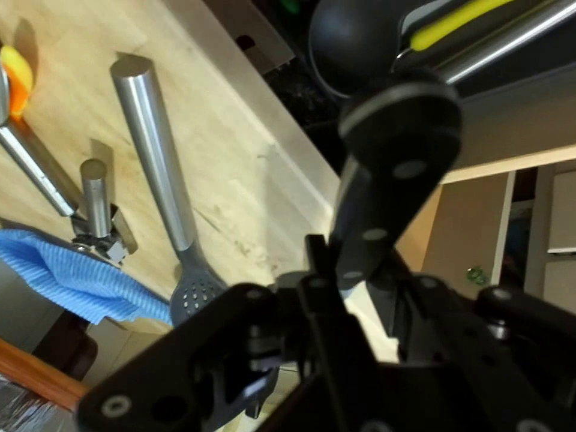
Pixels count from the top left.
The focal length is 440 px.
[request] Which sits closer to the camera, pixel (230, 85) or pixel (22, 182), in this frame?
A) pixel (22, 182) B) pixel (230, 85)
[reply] B
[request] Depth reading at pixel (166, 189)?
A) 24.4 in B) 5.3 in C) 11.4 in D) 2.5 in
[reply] C
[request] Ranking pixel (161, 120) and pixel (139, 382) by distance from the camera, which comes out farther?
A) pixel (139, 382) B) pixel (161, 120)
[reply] B
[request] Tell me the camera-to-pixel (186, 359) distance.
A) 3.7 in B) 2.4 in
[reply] A
